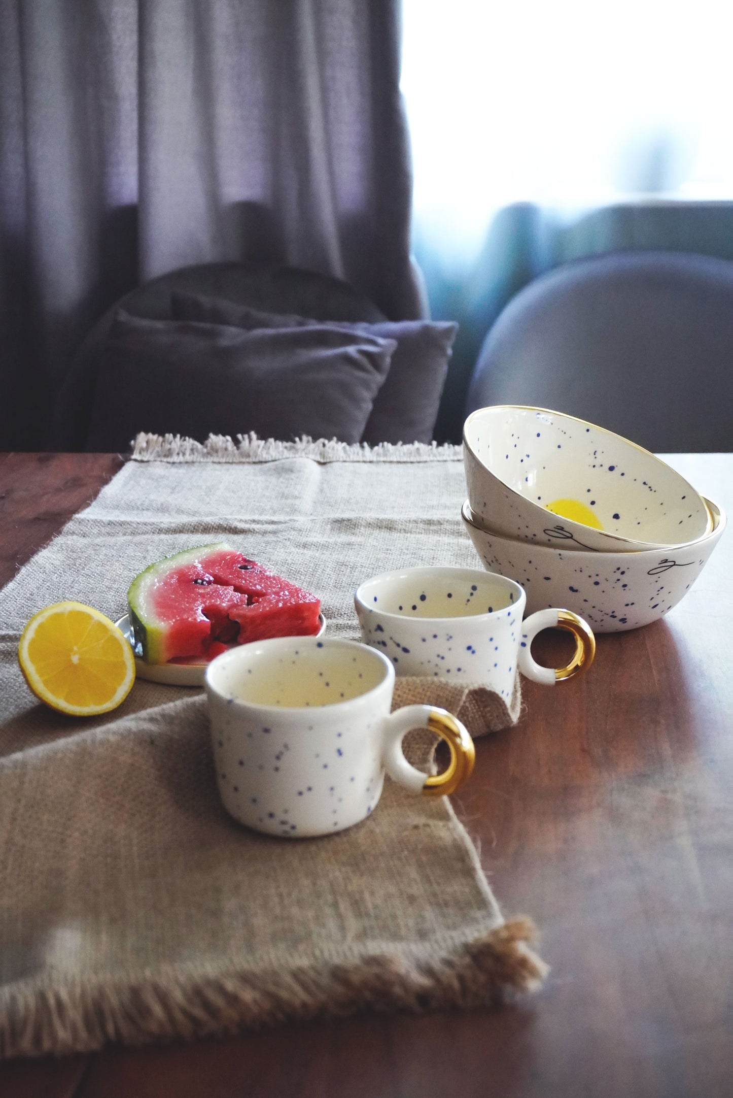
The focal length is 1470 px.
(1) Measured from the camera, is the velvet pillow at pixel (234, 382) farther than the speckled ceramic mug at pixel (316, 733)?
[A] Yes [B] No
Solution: A
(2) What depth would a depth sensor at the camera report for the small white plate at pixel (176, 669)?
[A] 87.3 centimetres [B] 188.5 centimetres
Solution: A
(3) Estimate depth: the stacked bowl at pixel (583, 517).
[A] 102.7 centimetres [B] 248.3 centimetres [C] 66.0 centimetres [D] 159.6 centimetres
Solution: A
